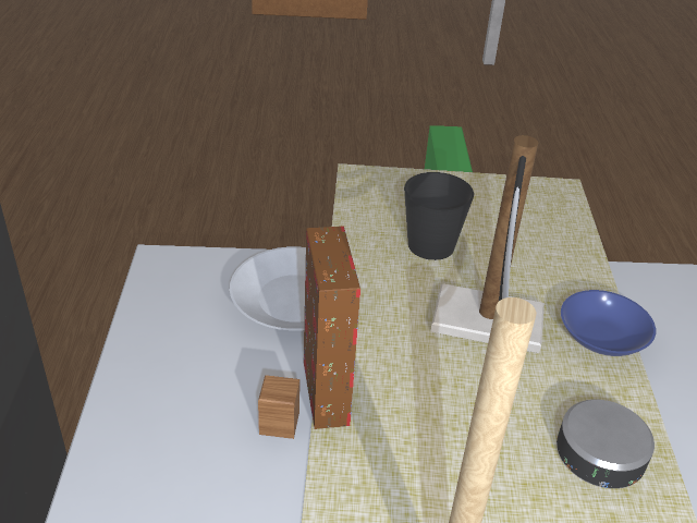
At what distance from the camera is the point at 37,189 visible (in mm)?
2645

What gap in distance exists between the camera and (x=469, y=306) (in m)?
0.91

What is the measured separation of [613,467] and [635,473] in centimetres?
2.5

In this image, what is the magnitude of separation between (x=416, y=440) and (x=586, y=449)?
15.8 centimetres

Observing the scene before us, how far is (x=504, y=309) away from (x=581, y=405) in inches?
15.14

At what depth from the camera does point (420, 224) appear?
964mm

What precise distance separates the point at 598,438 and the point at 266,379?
316mm

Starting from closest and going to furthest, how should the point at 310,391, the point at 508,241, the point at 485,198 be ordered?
the point at 508,241, the point at 310,391, the point at 485,198

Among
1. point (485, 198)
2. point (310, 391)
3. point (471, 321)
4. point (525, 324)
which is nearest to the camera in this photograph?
point (525, 324)

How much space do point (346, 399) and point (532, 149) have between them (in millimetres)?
296

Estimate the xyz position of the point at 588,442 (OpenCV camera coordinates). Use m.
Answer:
(0.222, 0.168, 0.738)

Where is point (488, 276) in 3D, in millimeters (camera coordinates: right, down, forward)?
(152, 16, 866)

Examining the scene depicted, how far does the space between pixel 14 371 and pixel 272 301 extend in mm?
379

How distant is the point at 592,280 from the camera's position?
3.226ft

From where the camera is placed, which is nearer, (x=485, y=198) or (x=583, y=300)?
(x=583, y=300)

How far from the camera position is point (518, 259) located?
1.01 metres

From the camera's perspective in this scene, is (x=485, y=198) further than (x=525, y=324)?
Yes

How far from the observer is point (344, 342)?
0.71 m

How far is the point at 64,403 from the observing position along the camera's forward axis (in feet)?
6.34

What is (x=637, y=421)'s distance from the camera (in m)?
0.76

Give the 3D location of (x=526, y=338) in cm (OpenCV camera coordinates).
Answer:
(9.7, 4.2, 43.5)

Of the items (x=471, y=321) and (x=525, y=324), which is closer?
(x=525, y=324)

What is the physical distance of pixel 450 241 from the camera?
98.2cm
